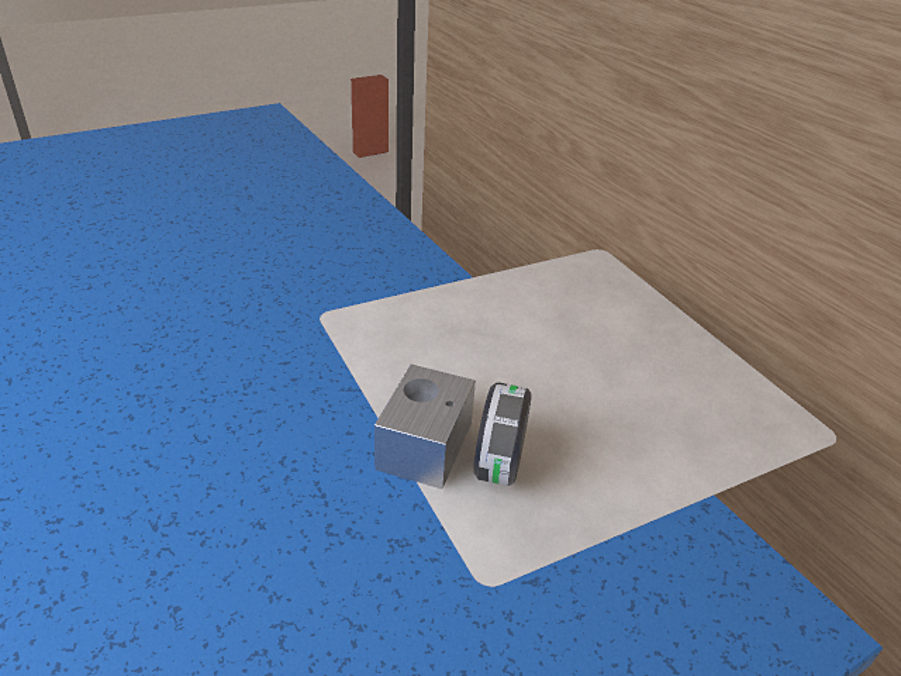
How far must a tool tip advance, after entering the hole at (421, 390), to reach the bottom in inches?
0.6
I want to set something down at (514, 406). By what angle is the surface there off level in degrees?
12
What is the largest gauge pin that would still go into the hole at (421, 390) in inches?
1.2
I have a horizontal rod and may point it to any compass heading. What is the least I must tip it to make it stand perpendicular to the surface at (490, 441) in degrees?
33
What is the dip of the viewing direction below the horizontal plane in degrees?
37
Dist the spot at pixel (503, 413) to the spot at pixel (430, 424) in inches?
2.6
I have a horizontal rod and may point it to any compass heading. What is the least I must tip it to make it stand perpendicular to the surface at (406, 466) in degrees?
0
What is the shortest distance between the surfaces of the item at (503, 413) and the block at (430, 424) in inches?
0.7
